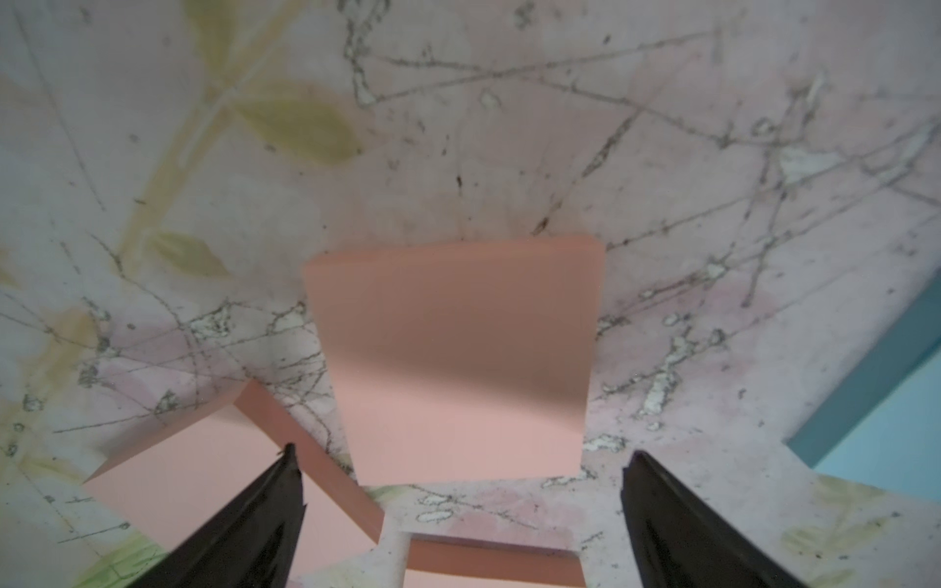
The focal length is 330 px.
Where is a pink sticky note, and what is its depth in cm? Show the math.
Location: (456, 329)
Edge pixels: (328, 370), (592, 354)
Size in pixels = √((592 - 328)² + (370 - 354)²) = 264 px
Actual size ≈ 7.6 cm
Distance from the camera = focal length · actual size / size in pixels = 330 · 7.6 / 264 = 9.5 cm
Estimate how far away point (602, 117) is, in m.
0.08
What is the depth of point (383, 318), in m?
0.09
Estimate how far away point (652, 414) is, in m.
0.11
